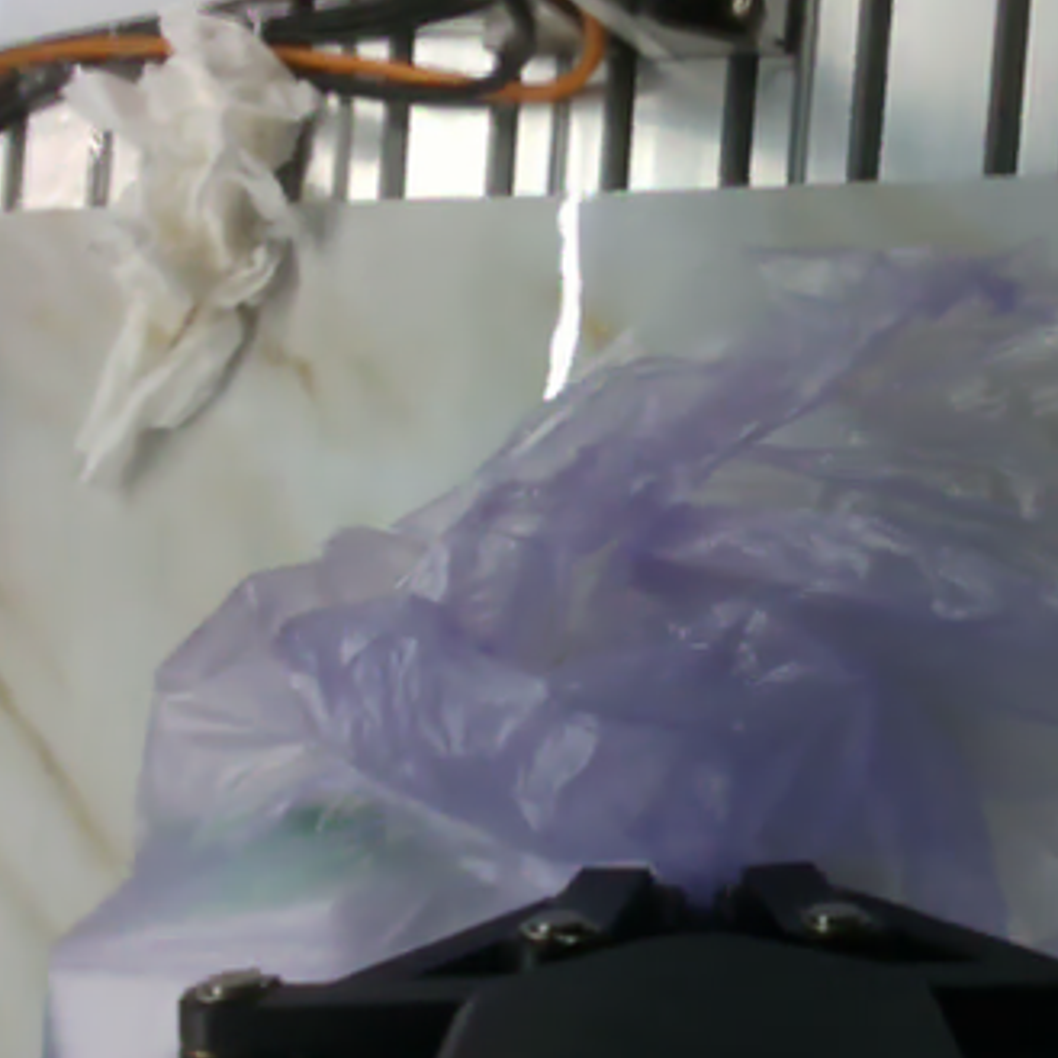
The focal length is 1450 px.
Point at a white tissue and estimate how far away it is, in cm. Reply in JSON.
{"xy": [213, 110], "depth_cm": 46.4}
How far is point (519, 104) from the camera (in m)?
0.458
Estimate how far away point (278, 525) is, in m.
0.482
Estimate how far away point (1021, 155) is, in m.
0.404
